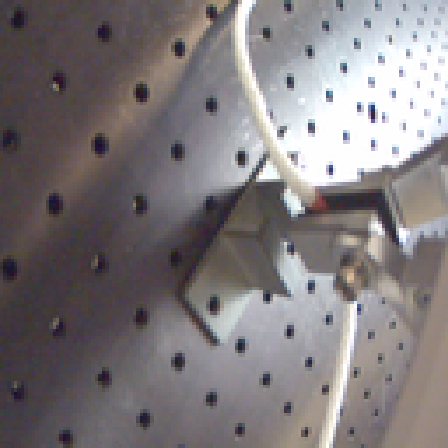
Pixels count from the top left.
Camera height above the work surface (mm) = 140
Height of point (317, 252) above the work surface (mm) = 55
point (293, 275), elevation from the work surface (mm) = 29
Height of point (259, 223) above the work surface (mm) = 24
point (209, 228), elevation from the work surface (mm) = 0
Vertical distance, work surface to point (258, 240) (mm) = 27
